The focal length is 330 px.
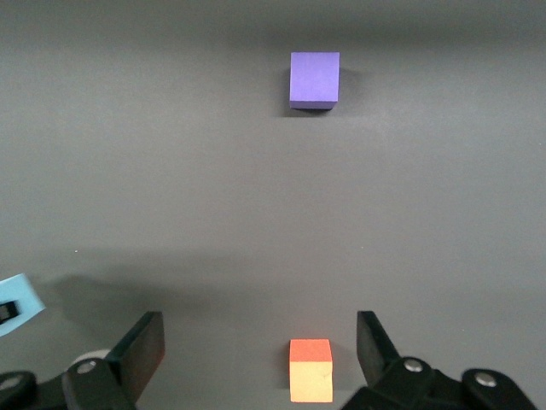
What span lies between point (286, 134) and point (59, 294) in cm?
45.3

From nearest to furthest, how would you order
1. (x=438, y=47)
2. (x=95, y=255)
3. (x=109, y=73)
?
1. (x=438, y=47)
2. (x=109, y=73)
3. (x=95, y=255)

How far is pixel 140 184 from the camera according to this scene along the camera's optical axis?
0.508 m

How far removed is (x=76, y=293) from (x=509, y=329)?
68.7 cm

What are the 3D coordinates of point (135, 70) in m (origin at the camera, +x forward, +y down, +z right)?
(0.486, -0.201, -0.208)

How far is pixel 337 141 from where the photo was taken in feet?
1.572

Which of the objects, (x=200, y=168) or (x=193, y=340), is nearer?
(x=200, y=168)

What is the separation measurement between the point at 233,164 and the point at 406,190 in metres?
0.258

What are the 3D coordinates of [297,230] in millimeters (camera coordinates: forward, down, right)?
(500, 36, 33)

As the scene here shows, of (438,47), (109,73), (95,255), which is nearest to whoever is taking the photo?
(438,47)

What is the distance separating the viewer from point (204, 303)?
526mm

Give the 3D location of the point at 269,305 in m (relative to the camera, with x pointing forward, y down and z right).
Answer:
(0.518, 0.155, -0.010)

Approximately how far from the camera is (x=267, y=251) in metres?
0.507

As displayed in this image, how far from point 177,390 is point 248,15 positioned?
59.9 centimetres

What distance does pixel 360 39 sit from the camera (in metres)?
0.459

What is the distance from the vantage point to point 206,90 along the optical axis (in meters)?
0.483

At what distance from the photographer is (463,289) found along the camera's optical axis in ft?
1.623

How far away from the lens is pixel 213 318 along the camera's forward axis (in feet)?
1.731

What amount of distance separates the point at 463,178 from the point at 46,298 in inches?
26.95

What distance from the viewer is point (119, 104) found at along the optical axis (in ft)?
1.620

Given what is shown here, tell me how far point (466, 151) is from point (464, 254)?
151 millimetres

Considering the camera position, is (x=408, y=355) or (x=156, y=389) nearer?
(x=408, y=355)
